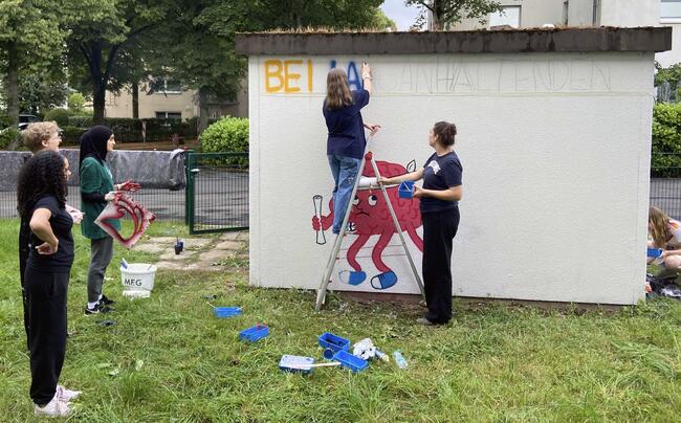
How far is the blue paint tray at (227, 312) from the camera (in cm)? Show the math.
Opposite edges: (213, 312), (242, 311)
Real size ~ 25.6 cm
Size in the image = sqrt((242 - 213)**2 + (312 - 311)**2) = 29 px
Focal length ~ 640 px
Depth = focal length * real size / size in the image = 640 * 25.6 / 29 = 565.0 cm
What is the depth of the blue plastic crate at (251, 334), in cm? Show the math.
Opposite edges: (240, 339), (269, 328)
Real size ~ 23.7 cm
Size in the image = sqrt((269 - 240)**2 + (339 - 328)**2) = 31 px
Depth = focal length * real size / size in the image = 640 * 23.7 / 31 = 489.3 cm
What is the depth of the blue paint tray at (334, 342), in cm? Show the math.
Opposite edges: (318, 337), (348, 348)
Real size ~ 24.0 cm
Size in the image = sqrt((348 - 318)**2 + (348 - 337)**2) = 32 px
Depth = focal length * real size / size in the image = 640 * 24.0 / 32 = 480.0 cm
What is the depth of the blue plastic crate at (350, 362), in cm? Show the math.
Opposite edges: (334, 354), (365, 368)
Real size ~ 23.3 cm
Size in the image = sqrt((365 - 334)**2 + (368 - 354)**2) = 34 px
Depth = focal length * real size / size in the image = 640 * 23.3 / 34 = 438.6 cm
